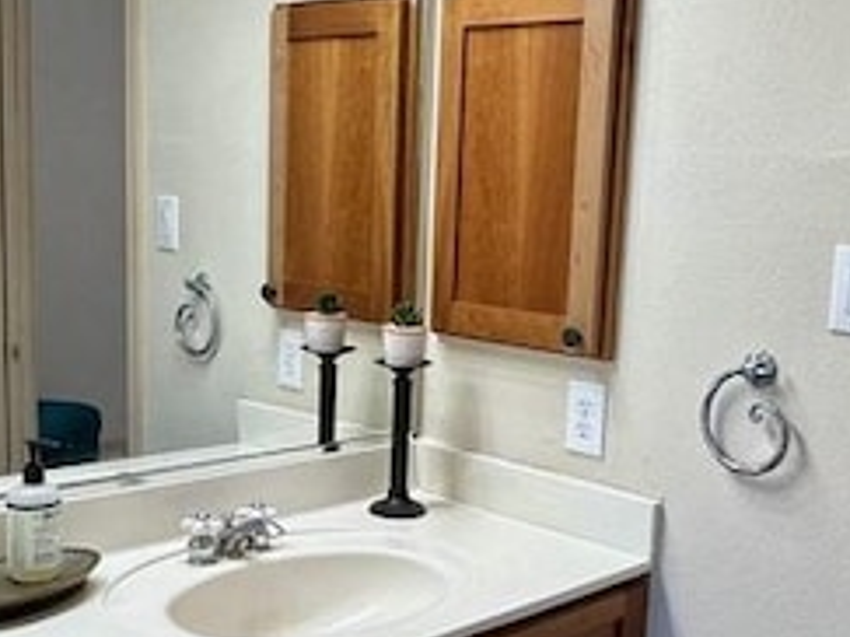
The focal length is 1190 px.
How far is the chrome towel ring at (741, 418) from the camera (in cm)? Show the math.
Endpoints: (751, 353), (750, 485)
Real size ~ 19.3 cm
Size in pixels = sqrt((751 - 750)**2 + (485 - 353)**2) = 132 px
Depth = focal length * real size / size in pixels = 1190 * 19.3 / 132 = 174.0 cm
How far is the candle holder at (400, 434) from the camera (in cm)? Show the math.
Endpoints: (417, 367), (395, 521)
Real size ~ 26.8 cm
Size in pixels = sqrt((417 - 395)**2 + (521 - 367)**2) = 156 px
Depth = focal length * real size / size in pixels = 1190 * 26.8 / 156 = 204.4 cm
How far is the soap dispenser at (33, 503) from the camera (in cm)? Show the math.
Endpoints: (34, 440), (34, 583)
Real size ~ 18.3 cm
Size in pixels = 583 - 440 = 143 px
Depth = focal length * real size / size in pixels = 1190 * 18.3 / 143 = 152.3 cm
